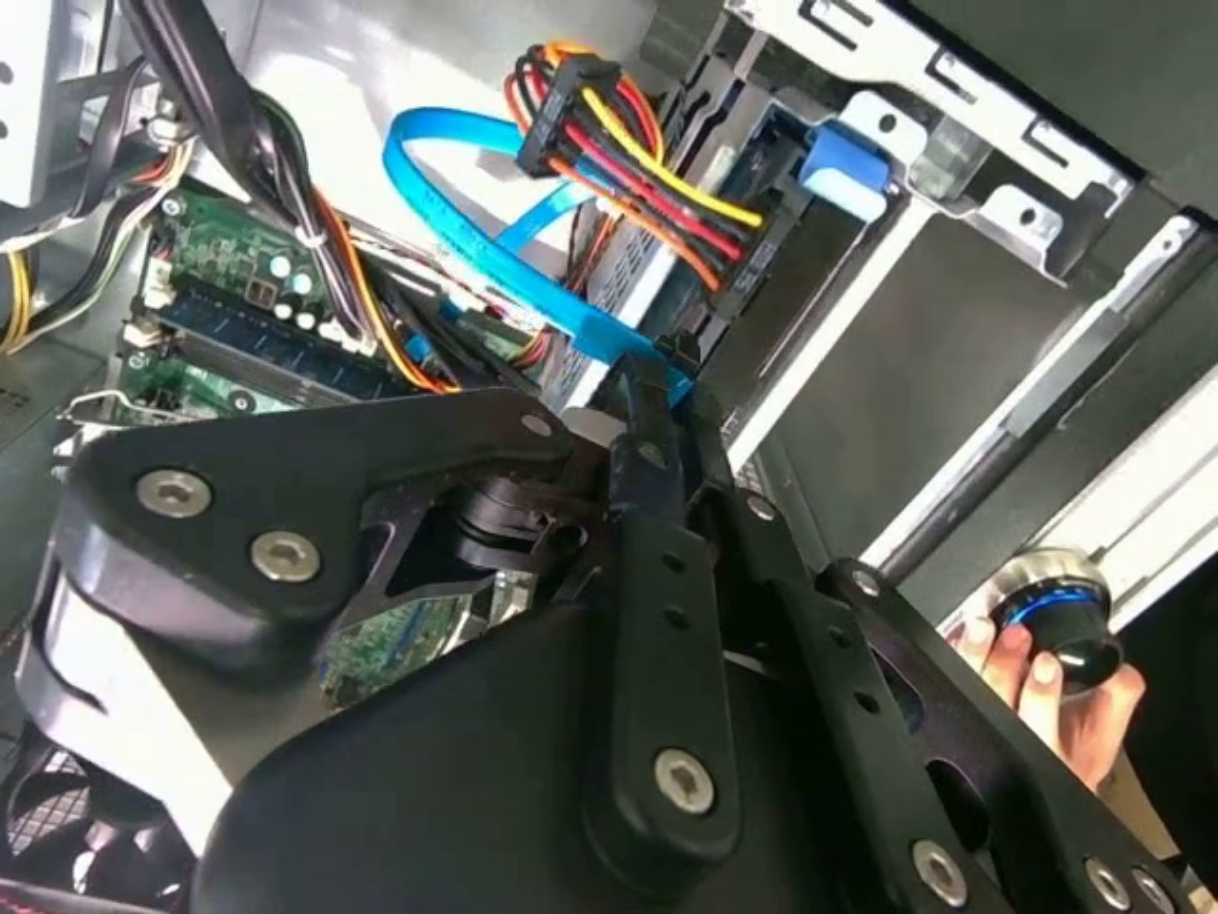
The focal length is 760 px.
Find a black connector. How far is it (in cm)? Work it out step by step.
Position in the image: (581, 71)
Edge pixels: (538, 176), (597, 58)
Size in pixels = √((597 − 538)² + (176 − 58)²) = 132 px
True size ≈ 2.5 cm
Distance = focal length × true size ÷ size in pixels = 760 × 2.5 ÷ 132 = 14.4 cm
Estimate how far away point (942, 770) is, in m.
0.100
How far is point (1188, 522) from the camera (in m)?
0.402
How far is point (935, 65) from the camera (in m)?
0.124
